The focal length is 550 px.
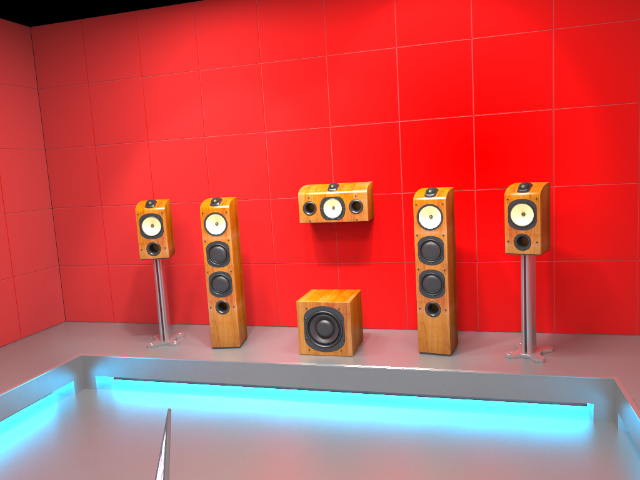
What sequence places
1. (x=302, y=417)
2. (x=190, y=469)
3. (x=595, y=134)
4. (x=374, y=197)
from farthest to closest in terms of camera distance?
(x=374, y=197) > (x=595, y=134) > (x=302, y=417) > (x=190, y=469)

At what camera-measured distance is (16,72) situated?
4422 mm

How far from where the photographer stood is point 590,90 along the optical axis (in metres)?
3.52

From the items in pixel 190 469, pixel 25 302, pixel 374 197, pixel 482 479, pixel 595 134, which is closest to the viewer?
pixel 482 479

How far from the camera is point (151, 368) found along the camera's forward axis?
377 centimetres

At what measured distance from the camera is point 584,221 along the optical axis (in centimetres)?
364

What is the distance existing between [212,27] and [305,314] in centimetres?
226

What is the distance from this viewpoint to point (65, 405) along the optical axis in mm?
3676

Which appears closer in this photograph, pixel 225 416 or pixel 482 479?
pixel 482 479

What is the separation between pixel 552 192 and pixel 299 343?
6.39 feet

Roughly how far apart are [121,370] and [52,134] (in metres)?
2.15

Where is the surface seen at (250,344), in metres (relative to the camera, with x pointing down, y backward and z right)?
(0.74, -3.94, -0.49)

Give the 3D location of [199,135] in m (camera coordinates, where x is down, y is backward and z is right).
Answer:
(-0.81, -4.29, -0.93)

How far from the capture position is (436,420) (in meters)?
3.15

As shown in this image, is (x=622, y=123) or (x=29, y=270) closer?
(x=622, y=123)

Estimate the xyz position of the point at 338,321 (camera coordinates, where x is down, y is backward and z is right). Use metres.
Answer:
(0.52, -3.53, 0.12)

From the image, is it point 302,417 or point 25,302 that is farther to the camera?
point 25,302

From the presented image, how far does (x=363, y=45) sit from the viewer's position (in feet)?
12.7

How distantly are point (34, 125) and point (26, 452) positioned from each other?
2724 mm

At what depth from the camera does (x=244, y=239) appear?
4312 mm

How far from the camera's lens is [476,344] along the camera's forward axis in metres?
3.65

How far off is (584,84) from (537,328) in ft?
5.37

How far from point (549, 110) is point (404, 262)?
4.56 ft
